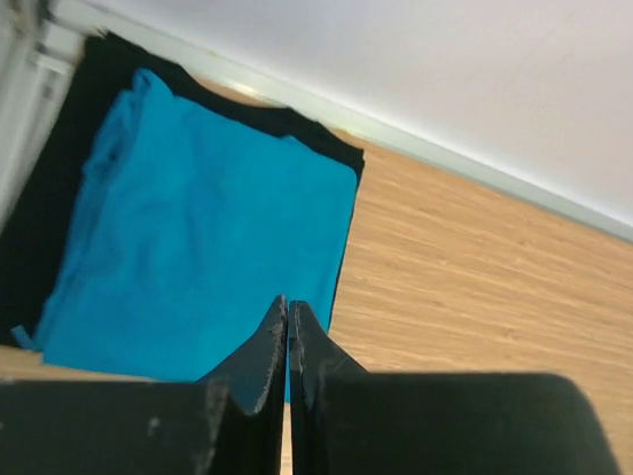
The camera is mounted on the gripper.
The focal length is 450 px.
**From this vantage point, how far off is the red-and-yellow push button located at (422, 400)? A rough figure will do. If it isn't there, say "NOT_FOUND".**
NOT_FOUND

